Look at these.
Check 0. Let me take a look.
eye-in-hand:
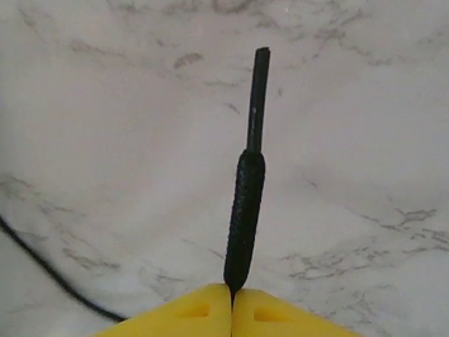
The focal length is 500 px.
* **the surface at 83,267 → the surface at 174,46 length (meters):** 0.118
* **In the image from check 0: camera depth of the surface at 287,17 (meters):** 0.240
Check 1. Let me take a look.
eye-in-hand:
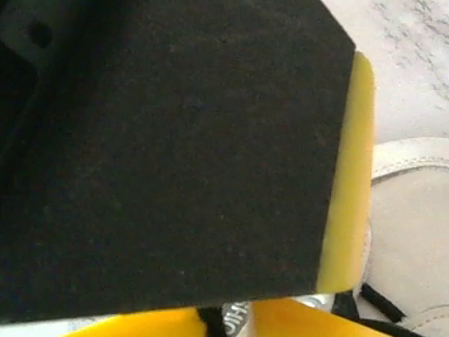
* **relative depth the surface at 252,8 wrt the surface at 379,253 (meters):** -0.087
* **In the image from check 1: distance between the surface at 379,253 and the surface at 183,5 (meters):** 0.114
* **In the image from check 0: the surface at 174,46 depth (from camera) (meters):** 0.246
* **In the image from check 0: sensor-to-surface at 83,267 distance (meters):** 0.248
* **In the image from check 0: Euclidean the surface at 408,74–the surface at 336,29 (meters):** 0.040
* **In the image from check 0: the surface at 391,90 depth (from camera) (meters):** 0.232
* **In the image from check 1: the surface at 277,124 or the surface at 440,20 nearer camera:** surface at 277,124
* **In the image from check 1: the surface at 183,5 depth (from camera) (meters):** 0.055
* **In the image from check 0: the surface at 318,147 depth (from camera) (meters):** 0.235
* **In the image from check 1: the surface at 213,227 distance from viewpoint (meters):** 0.056
